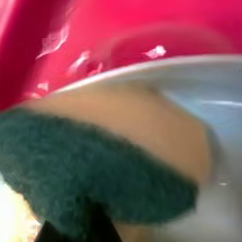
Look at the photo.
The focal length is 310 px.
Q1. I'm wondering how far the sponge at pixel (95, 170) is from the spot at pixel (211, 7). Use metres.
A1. 0.058 m.

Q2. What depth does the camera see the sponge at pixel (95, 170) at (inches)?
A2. 3.2 in.

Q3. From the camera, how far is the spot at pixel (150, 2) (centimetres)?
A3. 9.2 cm.

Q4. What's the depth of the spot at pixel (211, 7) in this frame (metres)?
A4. 0.093 m.

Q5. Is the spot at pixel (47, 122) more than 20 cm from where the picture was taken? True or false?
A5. False.

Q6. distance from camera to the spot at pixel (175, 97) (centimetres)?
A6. 8.7 cm.

